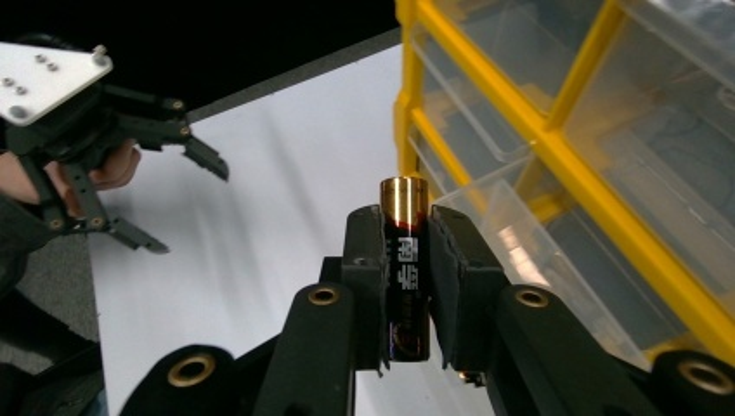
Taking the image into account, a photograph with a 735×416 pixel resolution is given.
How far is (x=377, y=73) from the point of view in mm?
509

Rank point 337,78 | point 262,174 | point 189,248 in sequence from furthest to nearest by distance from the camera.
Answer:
point 337,78, point 262,174, point 189,248

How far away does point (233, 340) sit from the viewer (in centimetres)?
35.1

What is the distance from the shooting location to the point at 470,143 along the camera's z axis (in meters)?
0.263

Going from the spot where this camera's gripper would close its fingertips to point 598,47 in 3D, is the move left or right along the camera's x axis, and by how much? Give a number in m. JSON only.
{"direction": "right", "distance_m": 0.076}

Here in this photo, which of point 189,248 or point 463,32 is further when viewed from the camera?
point 189,248

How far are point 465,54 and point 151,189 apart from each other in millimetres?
389

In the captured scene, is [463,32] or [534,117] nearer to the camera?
[534,117]

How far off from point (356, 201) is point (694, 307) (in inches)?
12.25

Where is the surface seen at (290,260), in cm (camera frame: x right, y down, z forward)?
(-7.9, 5.4, 38.7)

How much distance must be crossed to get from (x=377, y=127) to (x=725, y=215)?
0.370 m

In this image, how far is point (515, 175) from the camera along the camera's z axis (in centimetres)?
20.2

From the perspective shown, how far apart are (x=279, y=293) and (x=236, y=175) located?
0.515 feet

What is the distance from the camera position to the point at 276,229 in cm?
40.6

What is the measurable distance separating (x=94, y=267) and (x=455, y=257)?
0.442 m

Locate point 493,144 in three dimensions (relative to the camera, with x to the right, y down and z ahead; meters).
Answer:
(0.068, -0.034, 0.203)

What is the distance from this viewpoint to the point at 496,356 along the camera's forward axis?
0.070 meters

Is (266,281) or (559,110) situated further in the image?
(266,281)

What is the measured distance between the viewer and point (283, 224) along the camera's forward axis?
1.341ft

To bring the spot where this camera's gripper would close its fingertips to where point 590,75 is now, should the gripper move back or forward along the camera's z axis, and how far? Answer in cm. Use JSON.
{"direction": "forward", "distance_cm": 3.5}

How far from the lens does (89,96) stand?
0.256 meters

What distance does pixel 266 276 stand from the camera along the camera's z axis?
0.380 m

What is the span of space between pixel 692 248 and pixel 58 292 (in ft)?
4.432

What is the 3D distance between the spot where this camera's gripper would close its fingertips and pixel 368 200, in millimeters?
305

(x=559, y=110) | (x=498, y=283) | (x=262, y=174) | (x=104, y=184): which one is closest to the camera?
(x=498, y=283)

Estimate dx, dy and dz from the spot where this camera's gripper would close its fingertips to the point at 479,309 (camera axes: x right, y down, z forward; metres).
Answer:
(0.012, 0.013, -0.041)

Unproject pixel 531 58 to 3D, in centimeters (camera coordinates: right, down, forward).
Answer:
(7.7, -7.0, 17.6)
